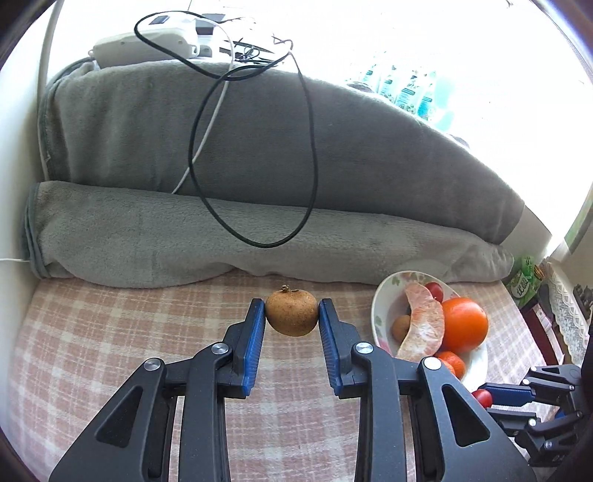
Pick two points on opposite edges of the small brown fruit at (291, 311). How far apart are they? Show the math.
Real size ≈ 2.4 cm
Edge pixels: (284, 334), (298, 289)
Size in the image = √((298 − 284)² + (334 − 289)²) = 47 px
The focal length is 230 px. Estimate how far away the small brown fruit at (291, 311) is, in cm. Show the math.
Depth = focal length × real size / size in the image = 230 × 2.4 / 47 = 11.7 cm
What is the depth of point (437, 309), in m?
0.192
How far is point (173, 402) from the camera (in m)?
0.061
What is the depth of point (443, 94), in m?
0.427
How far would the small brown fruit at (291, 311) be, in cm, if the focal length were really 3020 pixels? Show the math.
Depth = focal length × real size / size in the image = 3020 × 2.4 / 47 = 154.2 cm
